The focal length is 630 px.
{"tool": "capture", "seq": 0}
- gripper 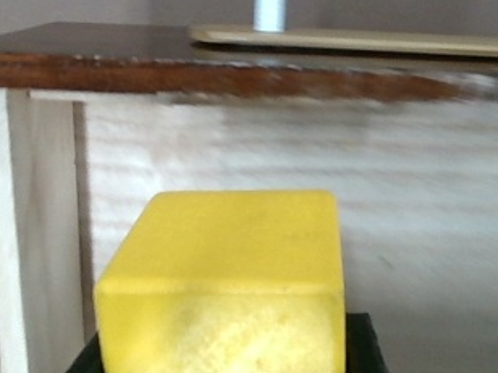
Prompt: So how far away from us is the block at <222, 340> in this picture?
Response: Approximately 5.2 inches.

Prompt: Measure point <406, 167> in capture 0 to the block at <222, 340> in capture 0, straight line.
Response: Approximately 4.9 inches.

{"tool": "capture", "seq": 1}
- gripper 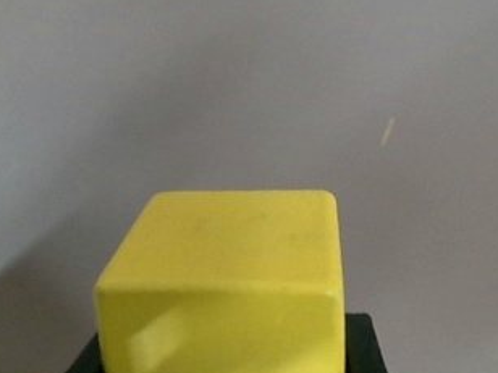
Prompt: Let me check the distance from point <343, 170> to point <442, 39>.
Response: Approximately 4.6 inches.

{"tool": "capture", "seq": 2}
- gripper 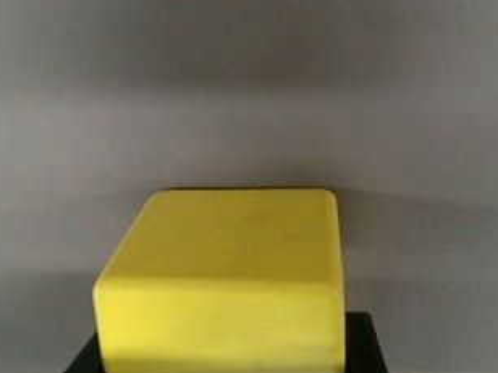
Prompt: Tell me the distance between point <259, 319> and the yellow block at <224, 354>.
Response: Approximately 0.4 inches.

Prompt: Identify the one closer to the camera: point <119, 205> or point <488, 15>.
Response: Point <488, 15>.

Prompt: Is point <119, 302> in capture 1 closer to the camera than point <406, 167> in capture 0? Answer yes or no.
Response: Yes.

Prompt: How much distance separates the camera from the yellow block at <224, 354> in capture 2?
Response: Approximately 5.0 inches.

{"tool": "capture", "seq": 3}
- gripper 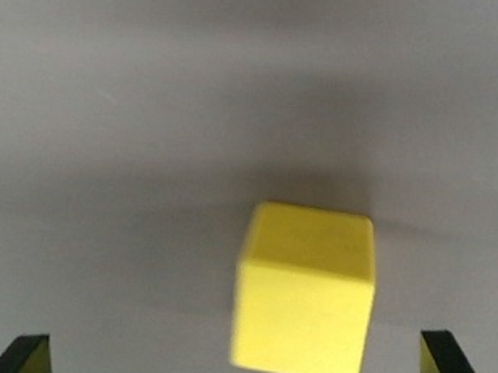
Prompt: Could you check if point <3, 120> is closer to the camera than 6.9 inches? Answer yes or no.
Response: No.

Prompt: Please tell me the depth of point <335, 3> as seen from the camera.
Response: Approximately 9.2 inches.

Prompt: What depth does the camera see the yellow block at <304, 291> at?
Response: Approximately 9.3 inches.

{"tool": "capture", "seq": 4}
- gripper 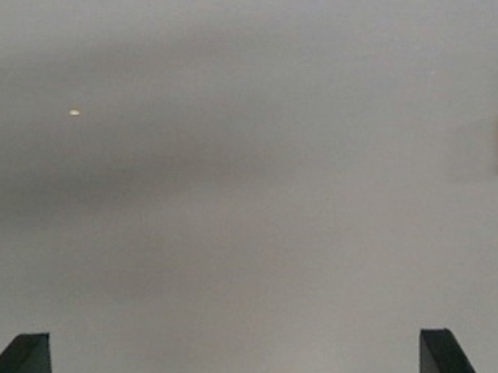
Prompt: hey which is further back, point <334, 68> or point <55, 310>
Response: Point <55, 310>.

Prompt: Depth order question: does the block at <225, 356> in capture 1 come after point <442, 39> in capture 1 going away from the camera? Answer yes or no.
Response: No.

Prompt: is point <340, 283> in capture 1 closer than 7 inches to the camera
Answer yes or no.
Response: Yes.

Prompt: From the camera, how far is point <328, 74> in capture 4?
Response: Approximately 20.9 inches.

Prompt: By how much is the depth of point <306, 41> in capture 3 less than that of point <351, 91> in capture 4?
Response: 11.5 inches.

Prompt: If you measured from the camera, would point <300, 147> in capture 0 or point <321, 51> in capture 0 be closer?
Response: Point <321, 51> in capture 0.

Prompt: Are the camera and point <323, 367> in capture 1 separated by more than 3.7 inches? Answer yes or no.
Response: Yes.

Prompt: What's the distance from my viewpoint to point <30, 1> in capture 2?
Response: Approximately 6.2 inches.

